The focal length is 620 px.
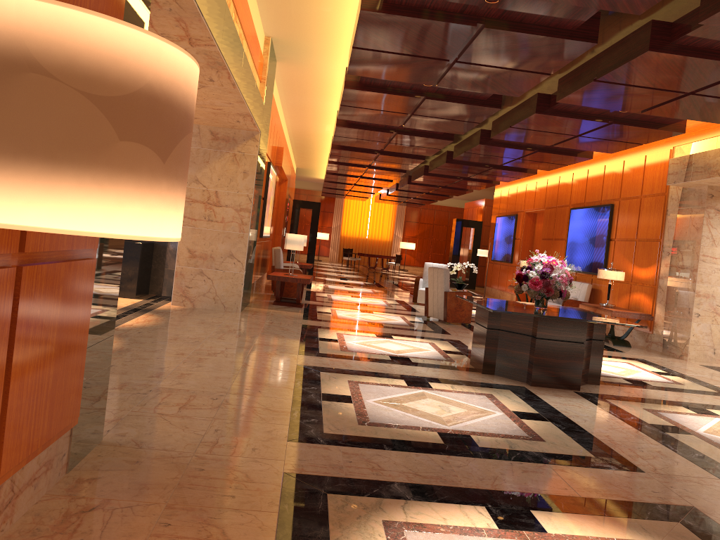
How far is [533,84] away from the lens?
23.5 feet

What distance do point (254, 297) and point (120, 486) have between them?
881 cm

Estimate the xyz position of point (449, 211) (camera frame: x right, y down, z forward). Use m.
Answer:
(4.93, -1.86, 34.29)

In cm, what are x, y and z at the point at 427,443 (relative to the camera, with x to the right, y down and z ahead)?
(44, 130, 408)

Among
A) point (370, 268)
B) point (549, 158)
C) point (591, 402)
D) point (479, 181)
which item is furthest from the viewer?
point (370, 268)

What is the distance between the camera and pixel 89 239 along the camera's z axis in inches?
111

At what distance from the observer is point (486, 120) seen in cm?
1341

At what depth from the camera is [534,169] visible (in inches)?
539

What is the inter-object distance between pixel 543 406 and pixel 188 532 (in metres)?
3.75

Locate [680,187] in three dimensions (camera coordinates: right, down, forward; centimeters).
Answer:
(531, -96, 1031)

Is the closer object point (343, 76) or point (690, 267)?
point (690, 267)

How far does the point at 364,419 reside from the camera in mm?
4473

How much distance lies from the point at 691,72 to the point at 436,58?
2503mm

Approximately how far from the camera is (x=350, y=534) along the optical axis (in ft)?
8.84

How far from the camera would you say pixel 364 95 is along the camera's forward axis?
860 cm

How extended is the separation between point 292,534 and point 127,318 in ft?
18.6

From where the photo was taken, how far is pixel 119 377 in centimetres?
487

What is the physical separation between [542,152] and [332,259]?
2279 cm

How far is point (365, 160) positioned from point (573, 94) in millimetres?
8443

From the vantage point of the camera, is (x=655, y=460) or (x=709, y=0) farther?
(x=709, y=0)

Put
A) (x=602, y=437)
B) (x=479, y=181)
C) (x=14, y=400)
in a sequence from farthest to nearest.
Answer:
(x=479, y=181) → (x=602, y=437) → (x=14, y=400)

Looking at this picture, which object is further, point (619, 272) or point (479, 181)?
point (479, 181)

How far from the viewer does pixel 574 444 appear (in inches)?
175
